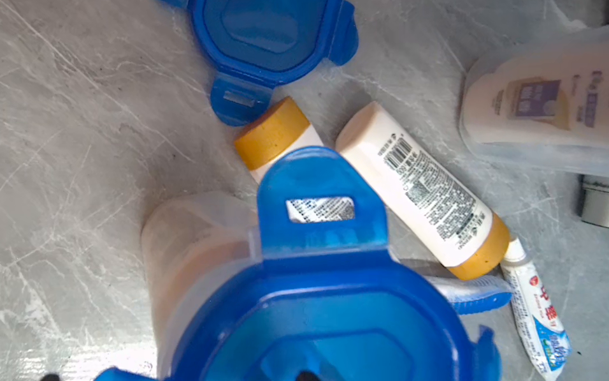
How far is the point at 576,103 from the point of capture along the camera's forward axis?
0.24 m

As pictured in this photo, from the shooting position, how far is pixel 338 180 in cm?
11.5

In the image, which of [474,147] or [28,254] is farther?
[474,147]

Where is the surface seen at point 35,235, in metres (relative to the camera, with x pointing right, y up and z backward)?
(-0.145, -0.024, -0.206)

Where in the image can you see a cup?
(195, 242)

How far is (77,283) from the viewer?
21.9 centimetres

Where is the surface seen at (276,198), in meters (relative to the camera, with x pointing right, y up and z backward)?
(-0.008, -0.002, -0.109)

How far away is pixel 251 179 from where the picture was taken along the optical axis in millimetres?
255

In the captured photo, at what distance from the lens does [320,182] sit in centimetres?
11.3

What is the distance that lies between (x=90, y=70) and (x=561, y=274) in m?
0.34

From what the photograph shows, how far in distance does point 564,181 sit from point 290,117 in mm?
212

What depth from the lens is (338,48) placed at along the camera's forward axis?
0.26m

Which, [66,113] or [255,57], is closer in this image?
[66,113]

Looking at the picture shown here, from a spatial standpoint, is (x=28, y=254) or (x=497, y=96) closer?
(x=28, y=254)

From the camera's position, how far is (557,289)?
36.2 cm

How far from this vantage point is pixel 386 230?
120mm

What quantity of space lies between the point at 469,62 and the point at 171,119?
19.5 cm

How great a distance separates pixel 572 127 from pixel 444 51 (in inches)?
3.31
